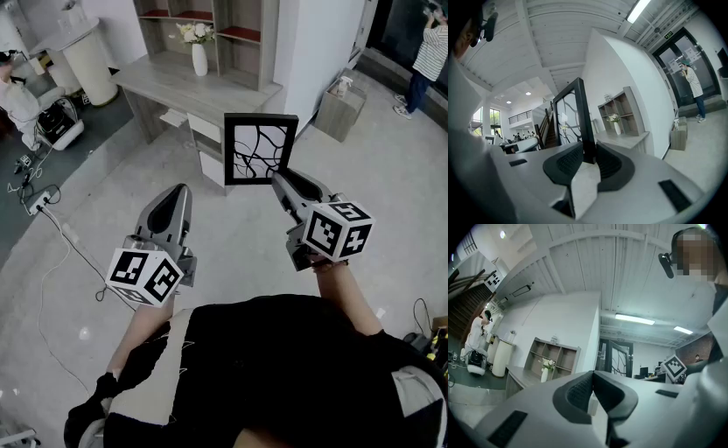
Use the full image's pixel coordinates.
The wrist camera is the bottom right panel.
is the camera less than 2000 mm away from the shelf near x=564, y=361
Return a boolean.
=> True
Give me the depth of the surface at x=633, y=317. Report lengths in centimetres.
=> Roughly 160.3 cm.
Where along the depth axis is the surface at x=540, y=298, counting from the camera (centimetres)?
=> Roughly 203.9 cm.
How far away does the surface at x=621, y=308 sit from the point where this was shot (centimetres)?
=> Roughly 197.7 cm.
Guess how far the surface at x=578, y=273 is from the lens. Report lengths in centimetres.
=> Roughly 134.2 cm.
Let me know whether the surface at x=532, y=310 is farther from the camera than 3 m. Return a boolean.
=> False
